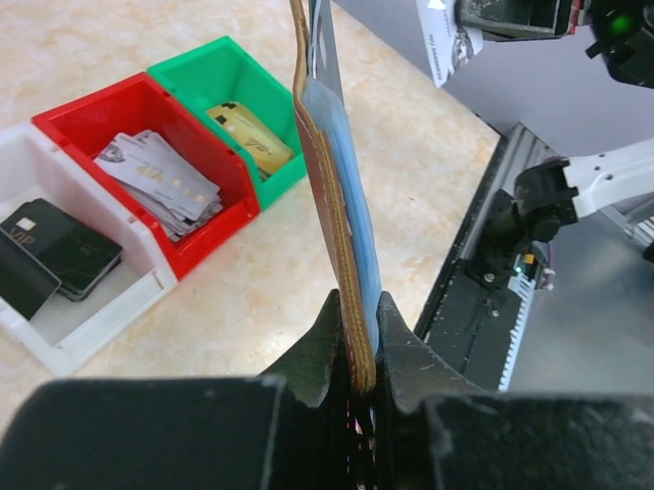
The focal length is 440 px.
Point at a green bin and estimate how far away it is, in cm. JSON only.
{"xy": [213, 76], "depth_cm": 53.2}
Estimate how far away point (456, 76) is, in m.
0.851
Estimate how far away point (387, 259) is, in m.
0.575
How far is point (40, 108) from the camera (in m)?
0.462
